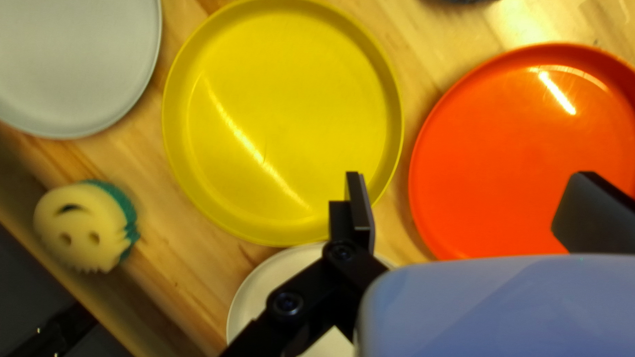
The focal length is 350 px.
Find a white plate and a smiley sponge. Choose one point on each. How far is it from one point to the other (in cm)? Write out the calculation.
White plate: pixel (80, 44), depth: about 37.7 cm
Smiley sponge: pixel (84, 217), depth: about 38.8 cm
Difference in the image plane: about 18.7 cm
Depth difference = 38.8 - 37.7 = 1.1 cm
Distance = sqrt(difference in the image plane^2 + depth difference^2) = sqrt(18.7^2 + 1.1^2) = 18.7 cm
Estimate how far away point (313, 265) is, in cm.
10.6
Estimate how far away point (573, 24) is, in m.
0.337
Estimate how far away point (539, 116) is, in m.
0.358
